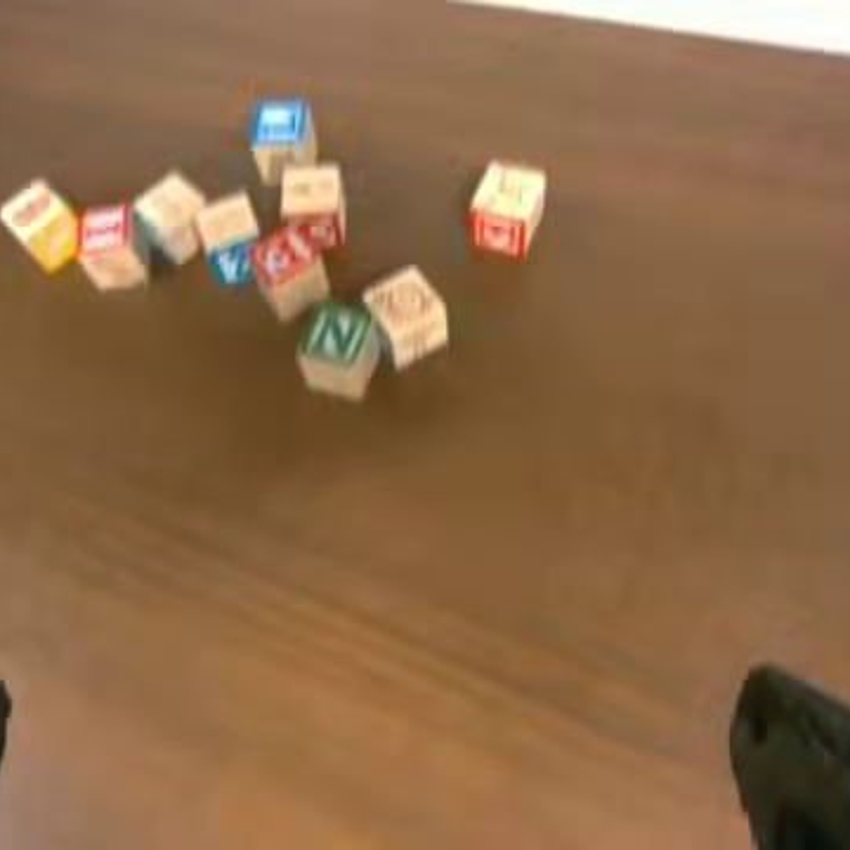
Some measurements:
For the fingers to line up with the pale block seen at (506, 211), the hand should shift 6.9 cm right.
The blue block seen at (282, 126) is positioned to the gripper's left.
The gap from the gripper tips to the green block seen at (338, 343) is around 27.7 cm.
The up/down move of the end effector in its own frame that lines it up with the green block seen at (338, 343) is 4.5 cm down.
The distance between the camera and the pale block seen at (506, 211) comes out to 38.5 cm.
